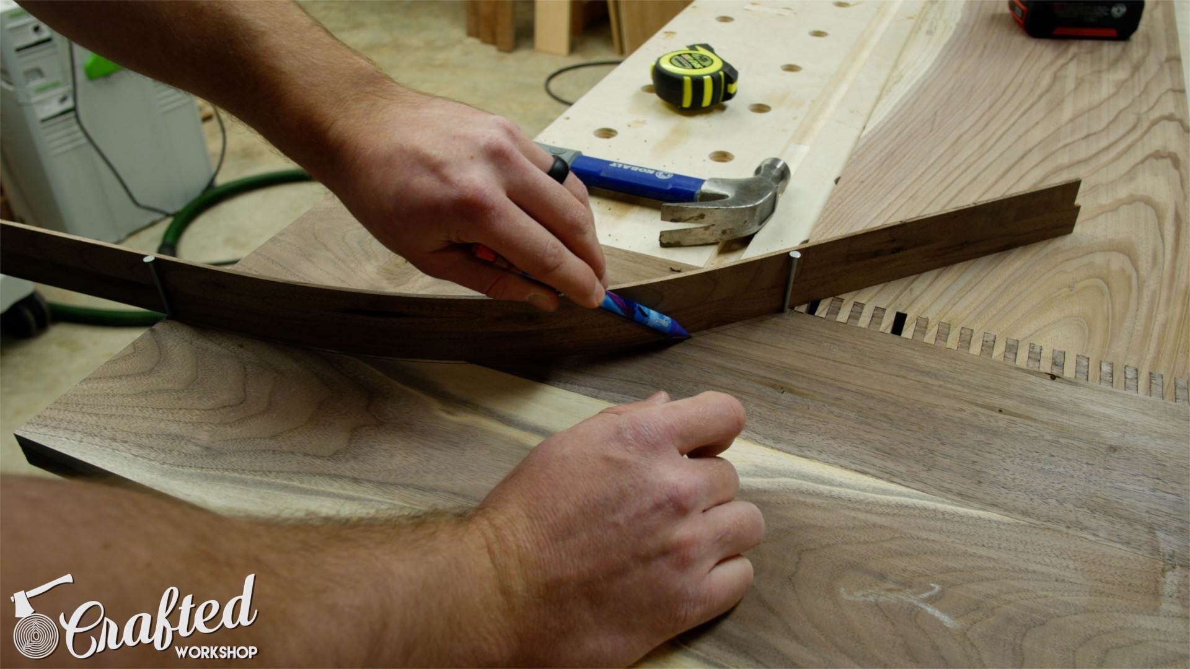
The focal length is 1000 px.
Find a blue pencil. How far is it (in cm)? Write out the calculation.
Pixel: (607, 303)
Endpoints: (471, 249), (688, 332)
Apparent span = √((688 − 471)² + (332 − 249)²) = 232 px
Actual span ≈ 14.9 cm
Depth = focal length × actual span ÷ apparent span = 1000 × 14.9 ÷ 232 = 64.2 cm
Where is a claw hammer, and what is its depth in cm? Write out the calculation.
Pixel: (690, 194)
Endpoints: (538, 144), (773, 209)
Apparent span = √((773 − 538)² + (209 − 144)²) = 244 px
Actual span ≈ 18.4 cm
Depth = focal length × actual span ÷ apparent span = 1000 × 18.4 ÷ 244 = 75.4 cm
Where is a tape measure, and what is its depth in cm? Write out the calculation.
Pixel: (693, 77)
Endpoints: (650, 74), (734, 80)
Apparent span = √((734 − 650)² + (80 − 74)²) = 84 px
Actual span ≈ 7.5 cm
Depth = focal length × actual span ÷ apparent span = 1000 × 7.5 ÷ 84 = 89.3 cm
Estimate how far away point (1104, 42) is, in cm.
103.3
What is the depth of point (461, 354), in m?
0.651
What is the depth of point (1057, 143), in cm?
85.3
